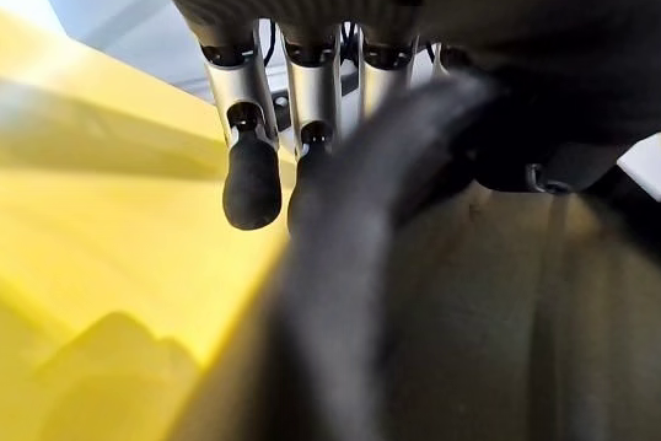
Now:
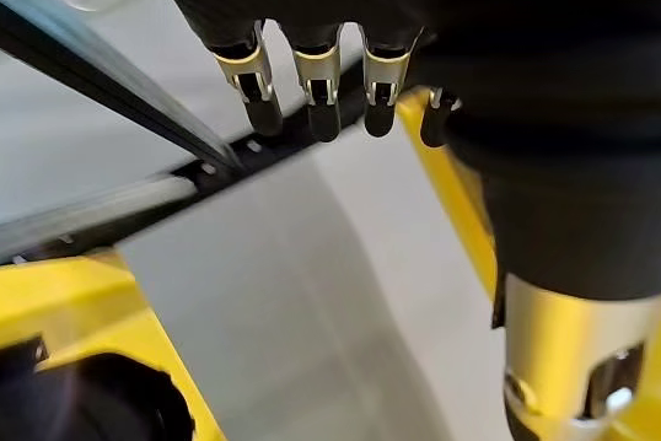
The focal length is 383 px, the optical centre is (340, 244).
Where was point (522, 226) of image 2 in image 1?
on the gripper
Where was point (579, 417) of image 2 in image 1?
moved
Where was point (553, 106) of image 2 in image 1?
on the gripper
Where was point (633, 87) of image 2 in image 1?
on the gripper
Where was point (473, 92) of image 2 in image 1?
on the gripper
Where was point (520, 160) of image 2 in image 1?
on the gripper
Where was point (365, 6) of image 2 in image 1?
on the gripper
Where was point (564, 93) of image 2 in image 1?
on the gripper
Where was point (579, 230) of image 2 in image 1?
on the gripper
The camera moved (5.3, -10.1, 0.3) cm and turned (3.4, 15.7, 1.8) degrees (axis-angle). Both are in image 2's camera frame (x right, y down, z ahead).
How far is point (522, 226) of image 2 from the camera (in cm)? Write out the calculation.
Same point in image 1: it moves with the camera, so can't triangulate
Depth ~ 6.9 cm
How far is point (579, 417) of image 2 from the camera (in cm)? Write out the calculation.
Same point in image 1: it moved, so can't triangulate
Depth ~ 8.3 cm
